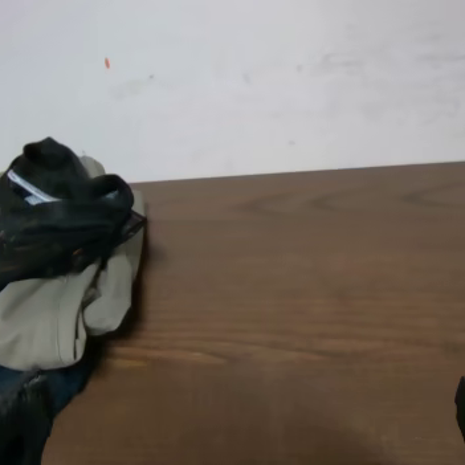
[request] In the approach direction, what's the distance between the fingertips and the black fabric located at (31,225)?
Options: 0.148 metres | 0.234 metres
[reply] 0.234 metres
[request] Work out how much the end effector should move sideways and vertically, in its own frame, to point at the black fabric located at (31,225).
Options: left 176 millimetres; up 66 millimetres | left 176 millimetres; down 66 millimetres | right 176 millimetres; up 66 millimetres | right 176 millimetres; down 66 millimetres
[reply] left 176 millimetres; down 66 millimetres
